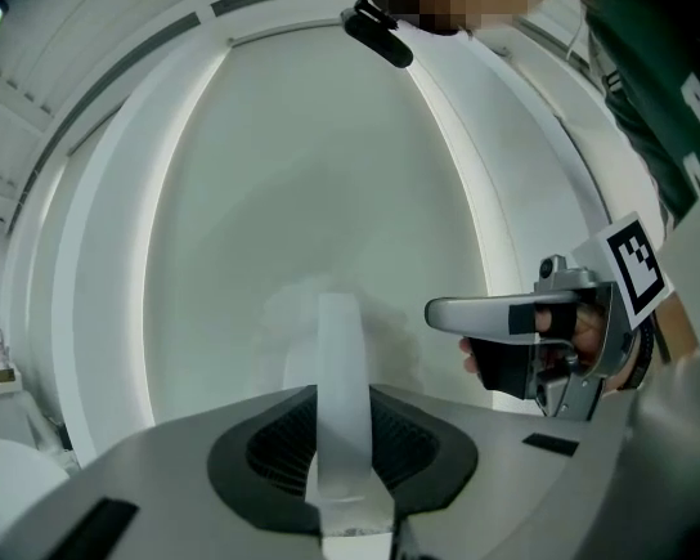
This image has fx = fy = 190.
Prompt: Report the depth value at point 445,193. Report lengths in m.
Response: 0.368

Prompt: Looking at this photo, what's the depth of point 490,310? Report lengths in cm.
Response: 10.4

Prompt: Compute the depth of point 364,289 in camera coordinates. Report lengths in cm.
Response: 33.7

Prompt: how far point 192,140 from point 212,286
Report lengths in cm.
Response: 47.8

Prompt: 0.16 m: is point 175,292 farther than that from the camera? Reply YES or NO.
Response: YES

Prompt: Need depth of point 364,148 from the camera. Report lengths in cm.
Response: 39.0

